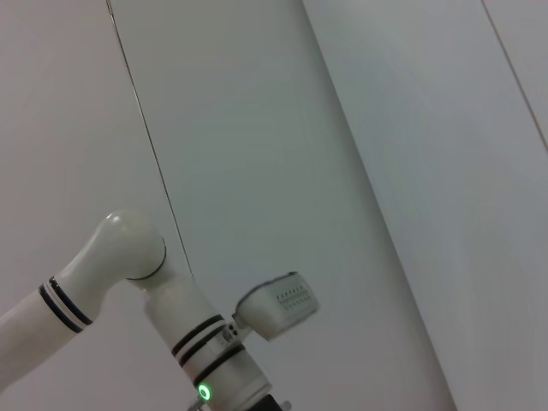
1. Find the distance between point (449,252) and point (420,76). Use mm. Digits only.
272
2. Q: distance between point (86,205) and point (40,380)? Use mm. Digits only.
280
3. Quick one: depth of point (467,316)? Use mm. Digits only.
811
